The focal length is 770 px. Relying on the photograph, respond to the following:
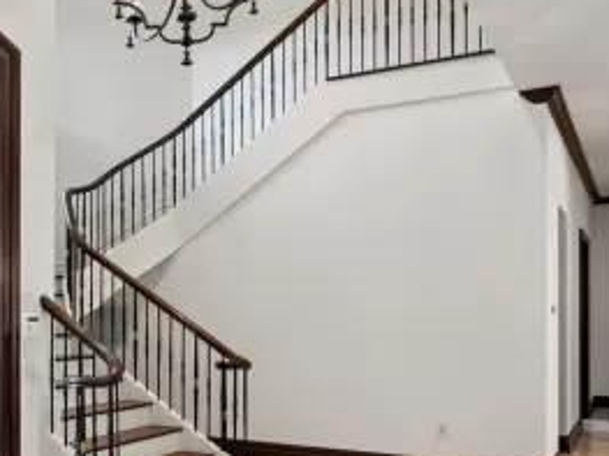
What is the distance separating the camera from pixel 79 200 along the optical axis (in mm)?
8595

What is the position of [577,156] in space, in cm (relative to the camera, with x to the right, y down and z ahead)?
(262, -66, 846)

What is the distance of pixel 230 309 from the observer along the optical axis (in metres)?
7.20

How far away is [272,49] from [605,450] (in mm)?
5114

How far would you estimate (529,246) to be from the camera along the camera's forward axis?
6.36 meters

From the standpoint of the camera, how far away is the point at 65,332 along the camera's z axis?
14.8ft

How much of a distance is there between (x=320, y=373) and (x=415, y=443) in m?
0.97

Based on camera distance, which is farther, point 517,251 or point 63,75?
point 63,75

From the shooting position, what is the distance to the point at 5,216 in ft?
13.5

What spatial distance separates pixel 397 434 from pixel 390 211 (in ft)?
6.10

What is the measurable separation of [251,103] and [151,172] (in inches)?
52.9

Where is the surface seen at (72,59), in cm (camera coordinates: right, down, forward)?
(-284, -205, 929)

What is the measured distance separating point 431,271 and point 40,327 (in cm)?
343

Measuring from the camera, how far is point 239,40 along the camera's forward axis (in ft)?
32.7

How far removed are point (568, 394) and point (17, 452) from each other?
5872 millimetres

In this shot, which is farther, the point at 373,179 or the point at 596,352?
the point at 596,352

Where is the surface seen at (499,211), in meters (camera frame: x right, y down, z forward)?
(1.45, -0.10, 6.46)

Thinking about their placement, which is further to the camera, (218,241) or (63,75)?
(63,75)

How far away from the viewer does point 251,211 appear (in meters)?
7.22

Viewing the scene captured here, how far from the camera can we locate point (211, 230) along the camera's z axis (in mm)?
7339

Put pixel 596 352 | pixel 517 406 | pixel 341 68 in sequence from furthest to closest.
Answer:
pixel 596 352
pixel 341 68
pixel 517 406

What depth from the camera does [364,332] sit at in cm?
675

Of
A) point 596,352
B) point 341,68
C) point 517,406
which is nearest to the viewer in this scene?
point 517,406
